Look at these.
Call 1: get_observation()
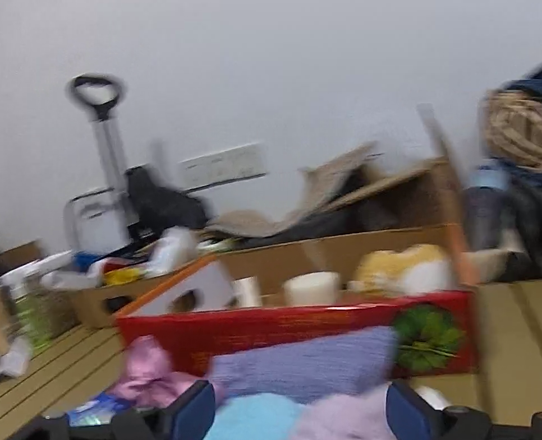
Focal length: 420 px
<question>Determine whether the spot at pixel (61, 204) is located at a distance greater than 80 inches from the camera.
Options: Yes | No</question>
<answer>No</answer>
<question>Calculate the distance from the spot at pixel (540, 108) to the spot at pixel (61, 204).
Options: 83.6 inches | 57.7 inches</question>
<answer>57.7 inches</answer>
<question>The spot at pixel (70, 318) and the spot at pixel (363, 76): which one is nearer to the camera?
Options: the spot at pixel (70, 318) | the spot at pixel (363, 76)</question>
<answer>the spot at pixel (70, 318)</answer>
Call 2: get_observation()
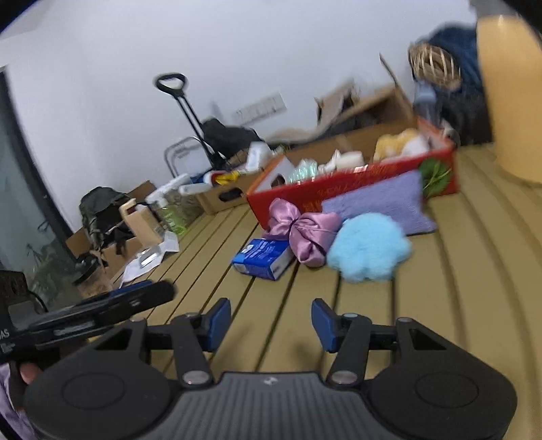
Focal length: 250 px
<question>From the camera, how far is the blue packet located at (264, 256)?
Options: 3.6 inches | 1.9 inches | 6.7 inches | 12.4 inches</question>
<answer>12.4 inches</answer>
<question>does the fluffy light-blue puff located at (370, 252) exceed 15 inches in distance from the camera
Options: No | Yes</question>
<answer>No</answer>
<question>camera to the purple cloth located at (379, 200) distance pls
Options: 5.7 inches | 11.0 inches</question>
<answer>11.0 inches</answer>
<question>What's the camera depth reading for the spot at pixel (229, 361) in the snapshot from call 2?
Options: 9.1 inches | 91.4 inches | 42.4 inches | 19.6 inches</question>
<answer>9.1 inches</answer>
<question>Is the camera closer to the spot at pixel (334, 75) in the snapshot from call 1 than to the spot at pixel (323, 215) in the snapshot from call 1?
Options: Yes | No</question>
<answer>No</answer>
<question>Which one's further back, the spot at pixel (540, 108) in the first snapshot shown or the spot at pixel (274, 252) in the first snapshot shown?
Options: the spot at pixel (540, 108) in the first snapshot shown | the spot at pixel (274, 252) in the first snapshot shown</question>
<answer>the spot at pixel (540, 108) in the first snapshot shown</answer>
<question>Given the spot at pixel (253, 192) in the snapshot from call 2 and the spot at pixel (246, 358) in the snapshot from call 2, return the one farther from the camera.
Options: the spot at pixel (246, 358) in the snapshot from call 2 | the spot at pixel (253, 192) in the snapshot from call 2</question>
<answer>the spot at pixel (253, 192) in the snapshot from call 2</answer>
